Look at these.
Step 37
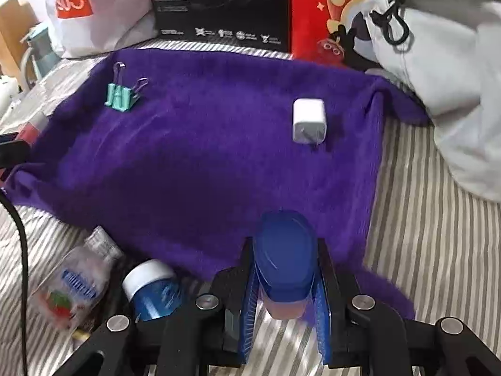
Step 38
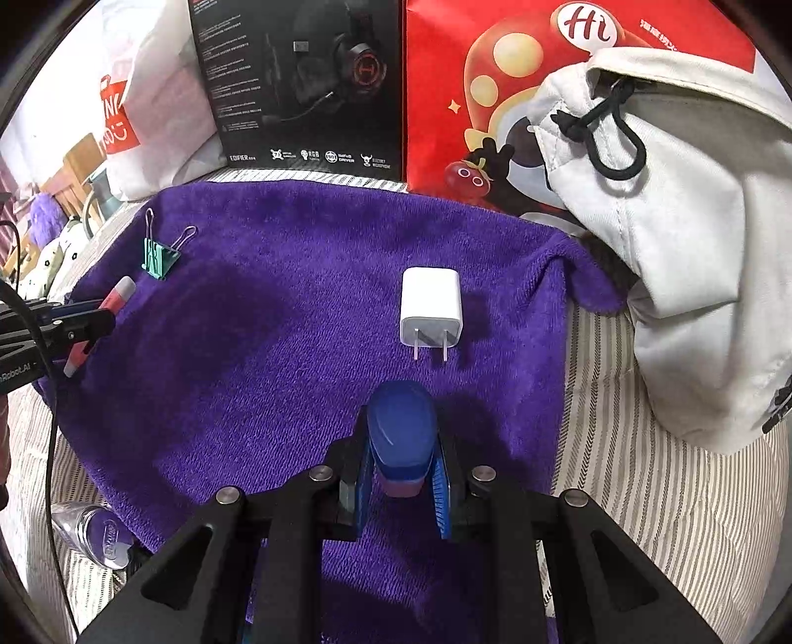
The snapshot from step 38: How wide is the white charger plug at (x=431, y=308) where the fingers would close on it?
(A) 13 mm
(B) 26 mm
B
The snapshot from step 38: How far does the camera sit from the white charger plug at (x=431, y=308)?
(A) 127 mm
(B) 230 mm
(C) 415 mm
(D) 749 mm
A
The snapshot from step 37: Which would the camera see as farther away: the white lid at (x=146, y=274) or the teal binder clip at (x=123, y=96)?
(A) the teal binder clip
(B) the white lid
A
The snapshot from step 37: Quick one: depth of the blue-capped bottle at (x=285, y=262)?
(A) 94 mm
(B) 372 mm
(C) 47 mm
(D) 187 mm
A
